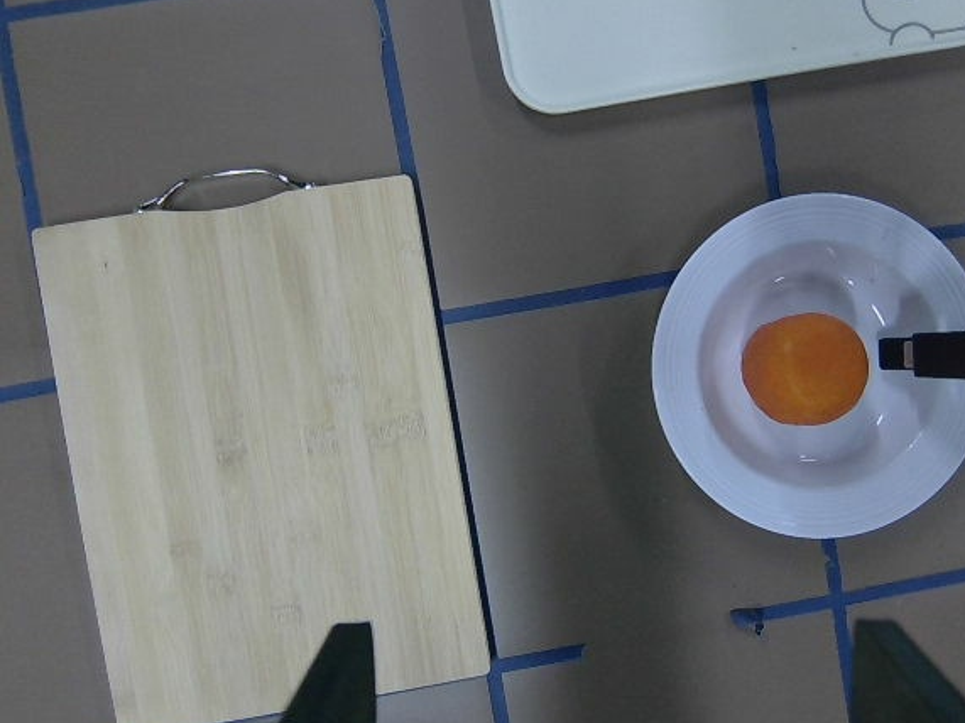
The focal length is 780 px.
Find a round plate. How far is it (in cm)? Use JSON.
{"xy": [710, 441], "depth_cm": 50.8}
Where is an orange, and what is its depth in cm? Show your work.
Position in the image: (805, 369)
Endpoints: (742, 379), (868, 361)
Apparent span = √((868 - 742)² + (379 - 361)²) = 127 px
Real span ≈ 7.6 cm
Depth = focal length · real span / apparent span = 780 · 7.6 / 127 = 46.7 cm
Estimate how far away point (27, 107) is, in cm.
50.3
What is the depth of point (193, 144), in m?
0.510
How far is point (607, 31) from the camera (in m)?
0.522
